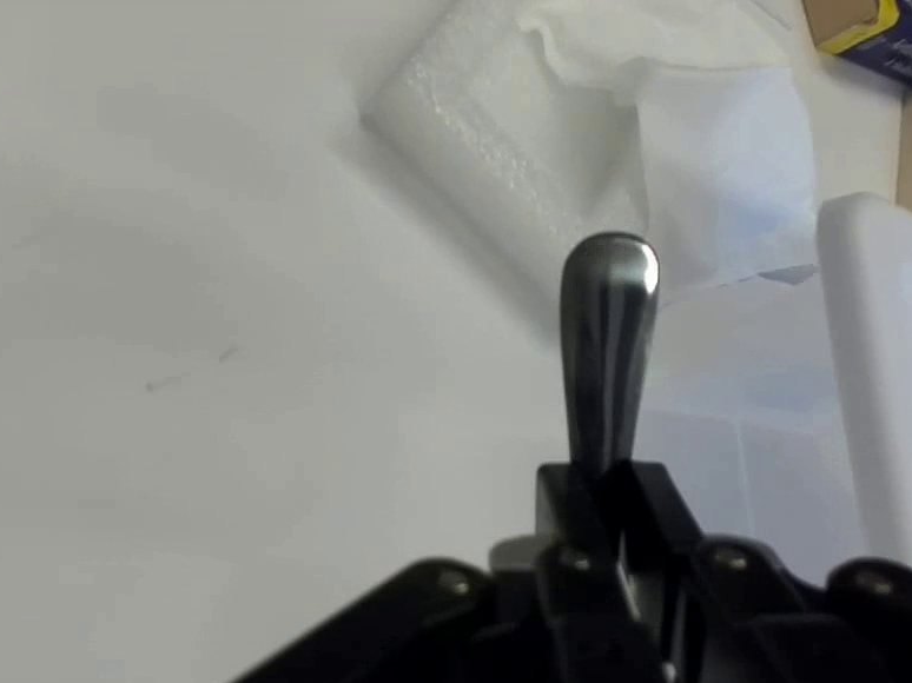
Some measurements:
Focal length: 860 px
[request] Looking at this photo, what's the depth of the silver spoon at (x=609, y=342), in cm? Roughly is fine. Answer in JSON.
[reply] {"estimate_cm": 17}
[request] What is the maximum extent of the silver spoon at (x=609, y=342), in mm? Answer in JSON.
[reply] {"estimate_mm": 48}
